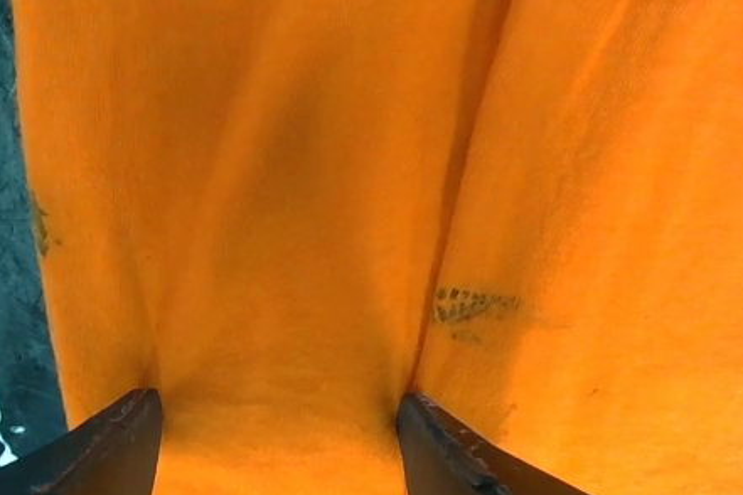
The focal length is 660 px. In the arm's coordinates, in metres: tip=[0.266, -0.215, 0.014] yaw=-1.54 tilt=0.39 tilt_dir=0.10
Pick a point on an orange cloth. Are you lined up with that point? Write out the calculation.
Orange cloth: pixel (487, 164)
Going straight down, the gripper lands at: (277, 414)
Offset right in the picture ≈ 0.039 m
Offset up in the picture ≈ 0.058 m
Picture right, in the arm's axes = (cos(yaw), sin(yaw)) = (cos(-1.54), sin(-1.54)) = (0.031, -1.000)
Picture up, in the arm's axes = (-sin(yaw), cos(yaw)) = (1.000, 0.031)
Move = offset right × picture right + offset up × picture up = 0.039 × (0.031, -1.000) + 0.058 × (1.000, 0.031) = (0.059, -0.037) m
Goal = tip + move = (0.266, -0.215) + (0.059, -0.037) = (0.325, -0.252) m
Length of the move = √(0.059² + (-0.037)²) = 0.070 m
Lined up (within 0.02 m)? 0.070 ≥ 0.02, so no
